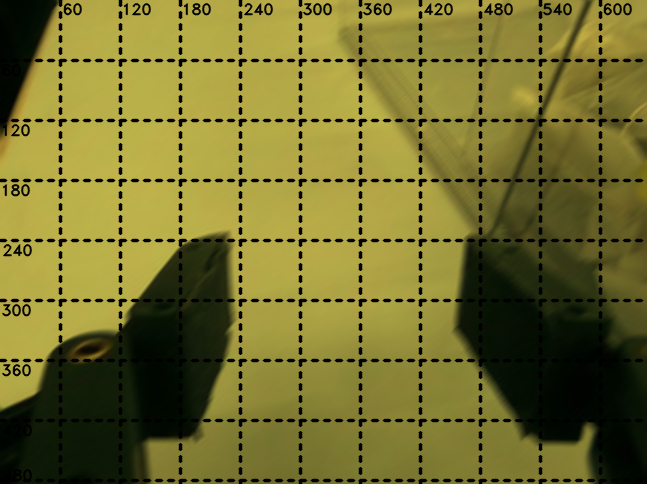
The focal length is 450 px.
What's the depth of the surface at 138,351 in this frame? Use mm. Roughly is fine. Roughly 67 mm.
